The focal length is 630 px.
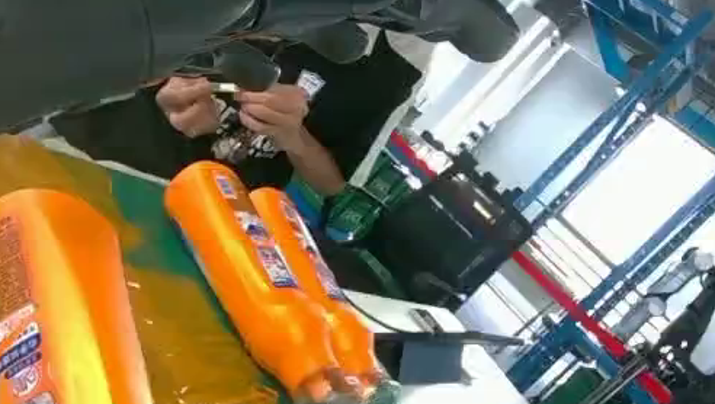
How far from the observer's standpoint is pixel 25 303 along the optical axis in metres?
0.313

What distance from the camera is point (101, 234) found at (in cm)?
36.6

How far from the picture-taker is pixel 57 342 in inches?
11.62

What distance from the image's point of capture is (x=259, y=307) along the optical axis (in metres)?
0.572
